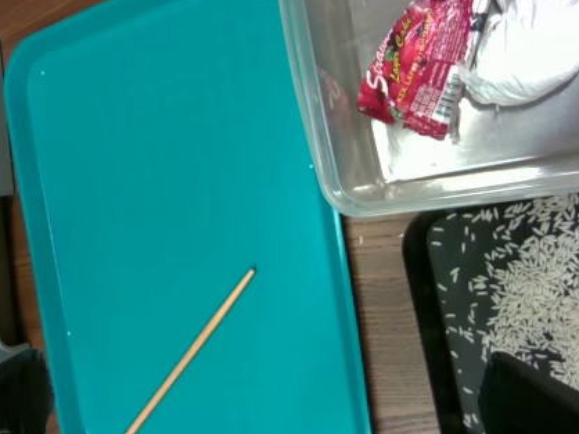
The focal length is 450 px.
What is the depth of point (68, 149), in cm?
41.9
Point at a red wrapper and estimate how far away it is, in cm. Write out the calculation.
Pixel: (410, 89)
Edge pixels: (392, 29), (465, 53)
Size in pixels = √((465 - 392)² + (53 - 29)²) = 77 px
Physical size ≈ 4.5 cm
Distance from the camera = focal length · physical size / size in pixels = 450 · 4.5 / 77 = 26.3 cm
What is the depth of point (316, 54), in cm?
22.4
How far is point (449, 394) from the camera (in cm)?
29.3
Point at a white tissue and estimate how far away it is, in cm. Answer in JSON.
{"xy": [542, 38], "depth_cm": 22.4}
